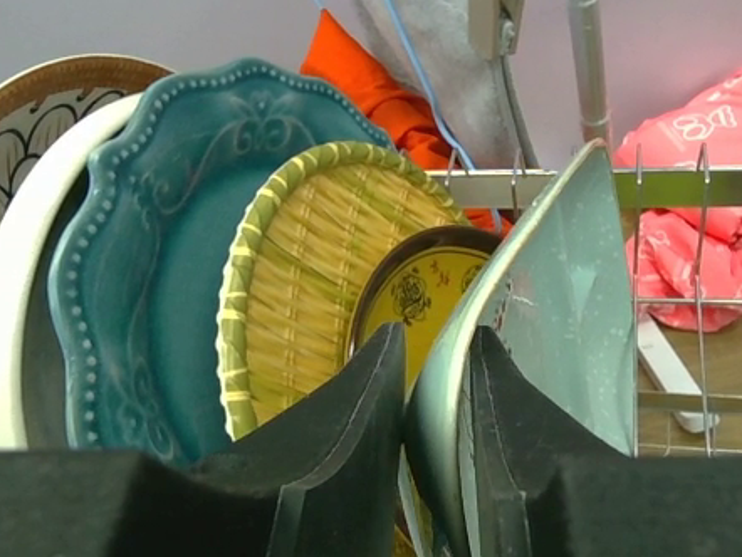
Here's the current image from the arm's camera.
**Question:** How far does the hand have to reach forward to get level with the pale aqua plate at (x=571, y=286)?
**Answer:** 0.064 m.

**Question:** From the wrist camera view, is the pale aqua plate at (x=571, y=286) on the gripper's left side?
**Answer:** Nope.

